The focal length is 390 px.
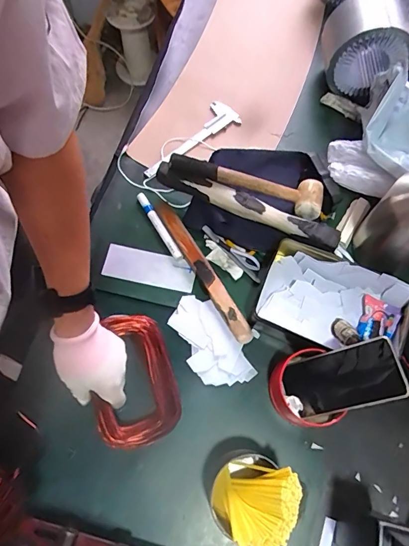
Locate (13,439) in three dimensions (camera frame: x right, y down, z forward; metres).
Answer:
(-0.267, 0.231, 0.544)

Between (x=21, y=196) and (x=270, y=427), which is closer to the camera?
(x=21, y=196)

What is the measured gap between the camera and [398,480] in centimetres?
55.7

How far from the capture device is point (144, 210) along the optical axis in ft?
2.294

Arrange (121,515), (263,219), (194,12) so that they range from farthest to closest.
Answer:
(194,12) > (263,219) > (121,515)

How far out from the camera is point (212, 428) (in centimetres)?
57.4

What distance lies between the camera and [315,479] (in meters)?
0.549

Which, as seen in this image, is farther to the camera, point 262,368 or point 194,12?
point 194,12

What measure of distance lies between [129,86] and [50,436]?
5.914ft

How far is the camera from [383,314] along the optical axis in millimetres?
592

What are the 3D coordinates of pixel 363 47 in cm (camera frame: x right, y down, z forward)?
(29.9, -42.4, 73.3)

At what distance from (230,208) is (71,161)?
31.4 cm

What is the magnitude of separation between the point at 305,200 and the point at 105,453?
49.8 centimetres

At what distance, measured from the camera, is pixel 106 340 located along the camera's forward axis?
21.03 inches

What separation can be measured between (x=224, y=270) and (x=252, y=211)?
0.109m

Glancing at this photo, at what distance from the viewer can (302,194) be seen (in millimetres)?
656

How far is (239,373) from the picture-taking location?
1.961 ft

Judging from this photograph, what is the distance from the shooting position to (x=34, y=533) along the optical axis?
49.2 cm

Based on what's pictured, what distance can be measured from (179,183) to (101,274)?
0.203 m

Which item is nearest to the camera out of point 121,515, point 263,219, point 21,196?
point 21,196

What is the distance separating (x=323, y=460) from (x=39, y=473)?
0.398 meters

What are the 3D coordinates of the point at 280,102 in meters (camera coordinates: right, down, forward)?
(0.178, -0.397, 0.909)
